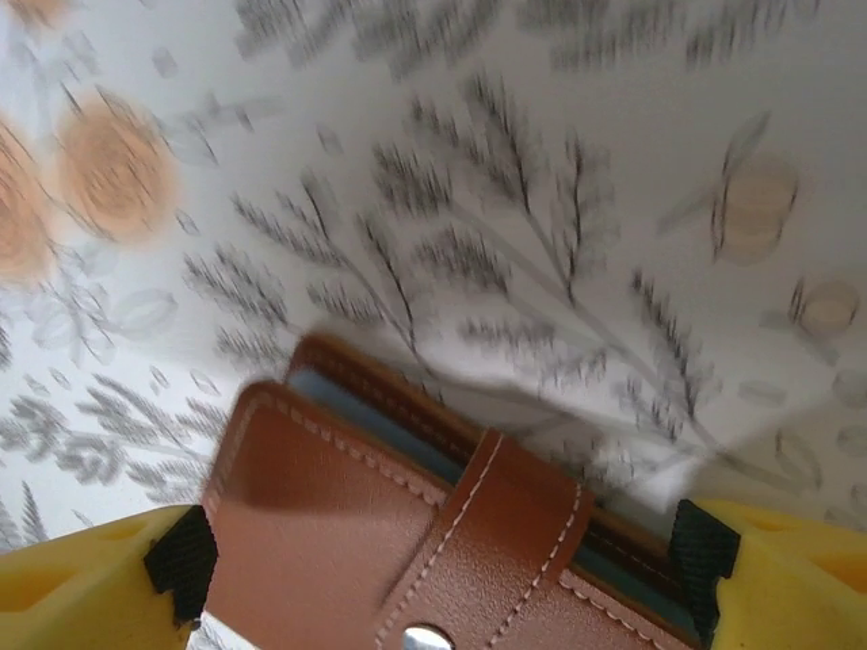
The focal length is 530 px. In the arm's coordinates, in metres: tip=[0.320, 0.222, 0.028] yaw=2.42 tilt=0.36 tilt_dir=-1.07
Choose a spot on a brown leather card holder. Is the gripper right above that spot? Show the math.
Brown leather card holder: pixel (366, 528)
Spot straight below the gripper: (444, 526)
Error right in the picture ≈ -0.014 m
Error up in the picture ≈ -0.001 m
Picture right, in the arm's axes = (cos(yaw), sin(yaw)) = (cos(2.42), sin(2.42)) = (-0.751, 0.661)
Picture up, in the arm's axes = (-sin(yaw), cos(yaw)) = (-0.661, -0.751)
Move = error right · picture right + error up · picture up = -0.014 · (-0.751, 0.661) + (-0.001) · (-0.661, -0.751) = (0.011, -0.009) m
New position = tip + move = (0.320, 0.222) + (0.011, -0.009) = (0.331, 0.213) m
Distance to move = √(0.011² + (-0.009)²) = 0.014 m
Lined up (within 0.02 m)? 0.014 < 0.02, so yes
